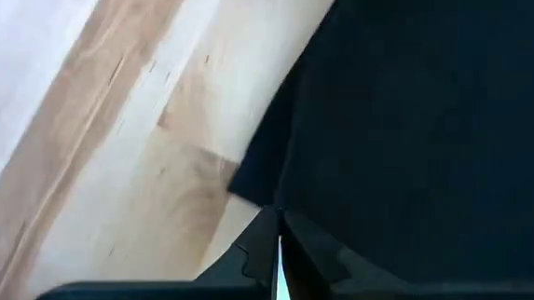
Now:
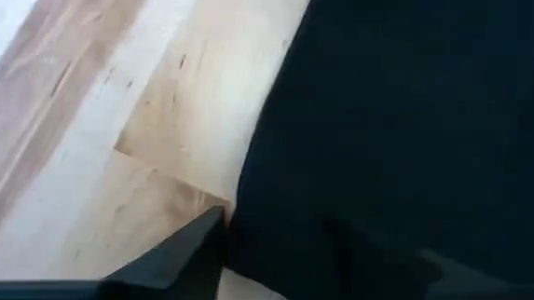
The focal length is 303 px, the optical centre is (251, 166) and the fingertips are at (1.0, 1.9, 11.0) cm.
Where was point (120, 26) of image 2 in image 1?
[160, 27]
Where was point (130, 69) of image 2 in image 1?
[168, 62]
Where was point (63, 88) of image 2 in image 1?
[118, 76]
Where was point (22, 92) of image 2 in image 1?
[87, 78]
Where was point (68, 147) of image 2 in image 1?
[123, 122]
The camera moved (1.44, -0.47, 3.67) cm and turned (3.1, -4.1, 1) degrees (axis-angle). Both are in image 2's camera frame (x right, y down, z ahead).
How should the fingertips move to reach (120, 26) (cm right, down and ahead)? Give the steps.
Same point in image 1: (160, 27)
Lens distortion: small
With the camera's turn undone = (160, 27) rotated by (-3.1, 4.1, -1) degrees = (183, 50)
Disparity in x = 183 - 120 = 63 px
Pixels from centre = 183 - 251 = -68 px
Depth = (focal length * move right - pixels from centre * move ahead) / disparity = (303 * 1.44 - (-68) * 3.67) / 63 = (436.32 - (-249.56)) / 63 = 685.88 / 63 = 10.9 cm
Right of the camera = (x - centre x) * depth / focal length = (120 - 251) * 10.9 / 303 = -4.7 cm
Down from the camera = (y - centre y) * depth / focal length = (26 - 166) * 10.9 / 303 = -5.0 cm
From the fingertips = (right, down, depth) - fingertips = (-4.7, -5.0, 10.9) - (1.0, 1.9, 11.0) = (-5.7, -6.9, -0.1) cm
Between the fingers? no
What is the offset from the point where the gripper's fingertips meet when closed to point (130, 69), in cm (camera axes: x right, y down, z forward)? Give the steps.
Same point in image 1: (168, 62)
Lens distortion: small
With the camera's turn undone = (168, 62) rotated by (-3.1, 4.1, -1) degrees = (190, 83)
Disparity in x = 190 - 130 = 60 px
Pixels from centre = 190 - 251 = -61 px
Depth = (focal length * move right - pixels from centre * move ahead) / disparity = (303 * 1.44 - (-61) * 3.67) / 60 = (436.32 - (-223.87)) / 60 = 660.19 / 60 = 11.0 cm
Right of the camera = (x - centre x) * depth / focal length = (130 - 251) * 11.0 / 303 = -4.4 cm
Down from the camera = (y - centre y) * depth / focal length = (69 - 166) * 11.0 / 303 = -3.5 cm
From the fingertips = (right, down, depth) - fingertips = (-4.4, -3.5, 11.0) - (1.0, 1.9, 11.0) = (-5.4, -5.4, 0.0) cm
Between the fingers? no
